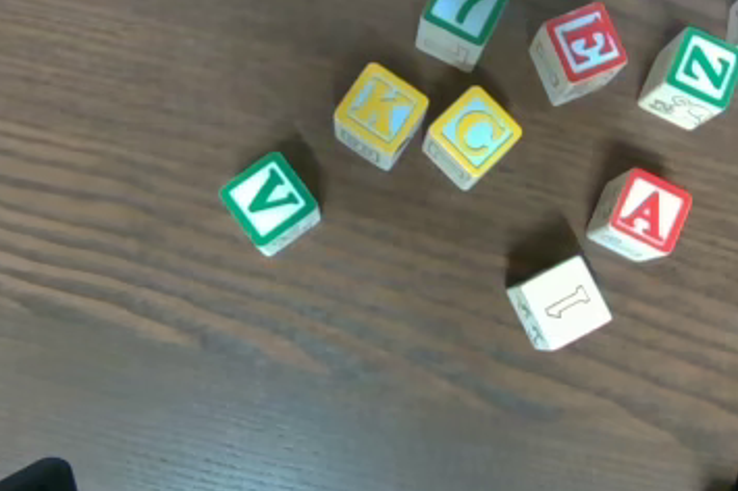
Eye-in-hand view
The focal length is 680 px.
width of the yellow cube seen at [472, 134]? A rough figure will do.

about 4 cm

Give the depth of the yellow cube seen at [472, 134] relative to the camera. A rough figure will do.

about 28 cm

